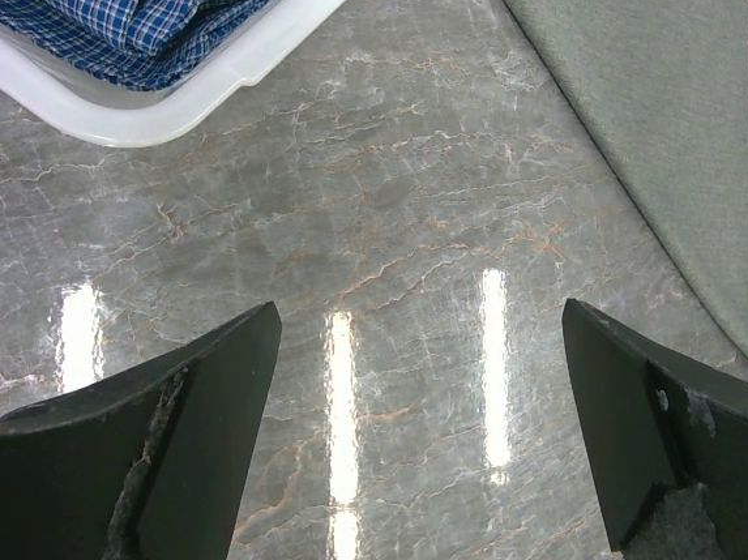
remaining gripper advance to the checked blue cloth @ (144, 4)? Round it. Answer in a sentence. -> Projected onto the approach axis, the distance from the fingertips to the checked blue cloth comes to 14 cm.
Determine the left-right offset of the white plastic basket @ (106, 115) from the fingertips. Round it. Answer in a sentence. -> The lateral shift required before the jaws line up with the white plastic basket is 12 cm left.
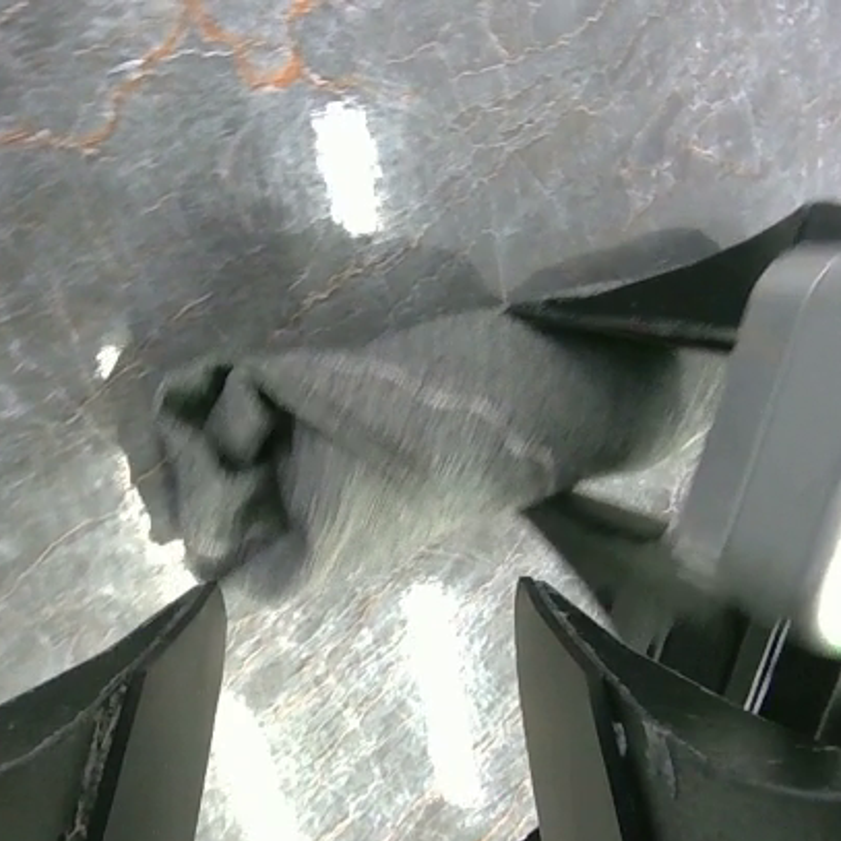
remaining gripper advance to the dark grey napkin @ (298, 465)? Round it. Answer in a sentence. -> Projected onto the approach axis, the distance from the fingertips to the dark grey napkin comes to 4 cm.
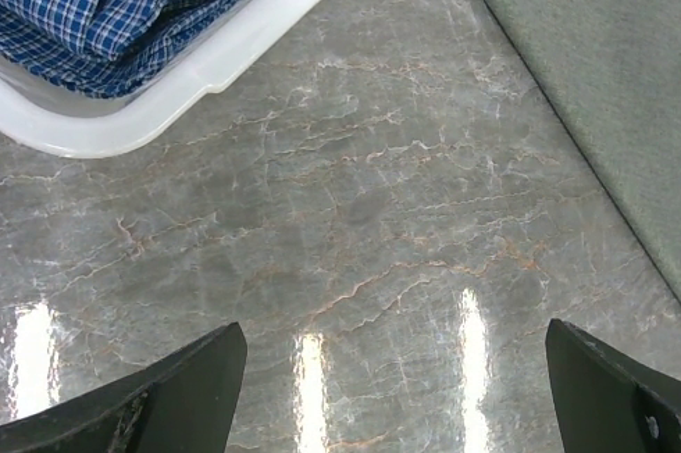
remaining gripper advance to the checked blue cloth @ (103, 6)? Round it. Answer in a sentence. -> Projected onto the approach axis, the distance from the fingertips to the checked blue cloth comes to 14 cm.
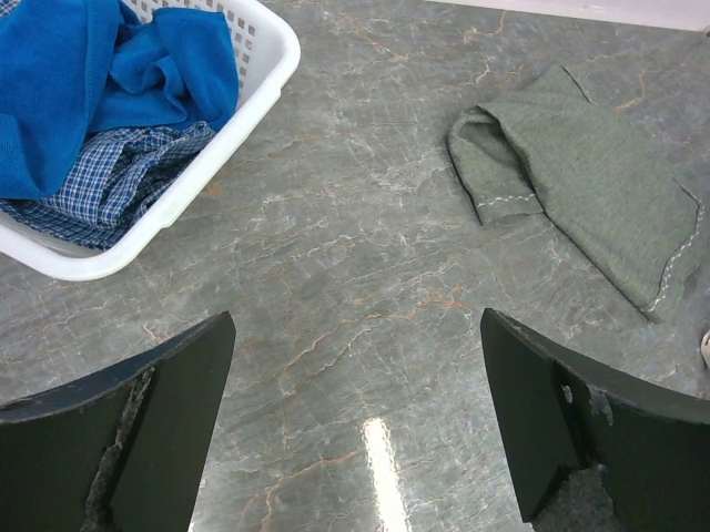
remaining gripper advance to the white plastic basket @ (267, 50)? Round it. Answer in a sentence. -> Projected onto the approach axis, the distance from the fingertips to the white plastic basket comes to 30 cm.
